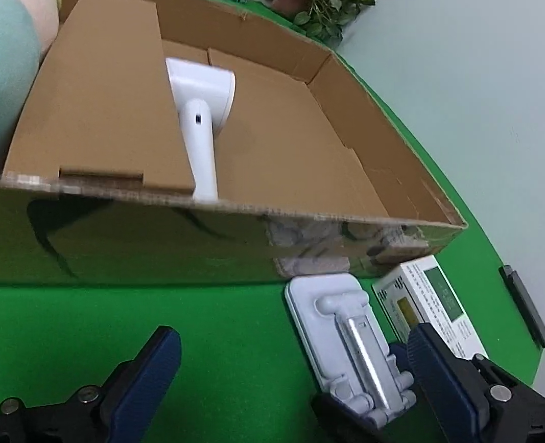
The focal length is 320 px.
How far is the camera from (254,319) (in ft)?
0.579

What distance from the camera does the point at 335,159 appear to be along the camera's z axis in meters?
0.344

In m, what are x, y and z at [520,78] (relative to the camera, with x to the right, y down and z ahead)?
(0.573, -0.351, 0.510)

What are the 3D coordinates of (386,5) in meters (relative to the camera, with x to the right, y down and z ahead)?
(0.360, -0.725, 0.814)

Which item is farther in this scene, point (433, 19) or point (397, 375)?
point (433, 19)

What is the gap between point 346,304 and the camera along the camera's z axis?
0.189 meters

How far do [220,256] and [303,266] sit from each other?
2.35 inches

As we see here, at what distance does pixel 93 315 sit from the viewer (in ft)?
0.442

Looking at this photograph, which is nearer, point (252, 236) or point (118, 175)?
point (118, 175)

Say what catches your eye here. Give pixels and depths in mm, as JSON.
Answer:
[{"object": "black bar", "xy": [522, 304], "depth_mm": 442}, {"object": "white handheld appliance", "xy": [202, 105], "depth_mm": 195}, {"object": "stand", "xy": [334, 335], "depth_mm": 179}]

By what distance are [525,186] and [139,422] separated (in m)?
0.756

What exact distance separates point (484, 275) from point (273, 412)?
0.467 m

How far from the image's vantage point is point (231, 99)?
211mm

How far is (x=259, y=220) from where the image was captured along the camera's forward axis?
0.439ft

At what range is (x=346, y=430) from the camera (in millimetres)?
122

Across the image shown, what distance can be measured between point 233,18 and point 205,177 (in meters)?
0.314

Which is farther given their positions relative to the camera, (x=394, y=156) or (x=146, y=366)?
(x=394, y=156)

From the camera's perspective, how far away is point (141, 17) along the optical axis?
0.203 m
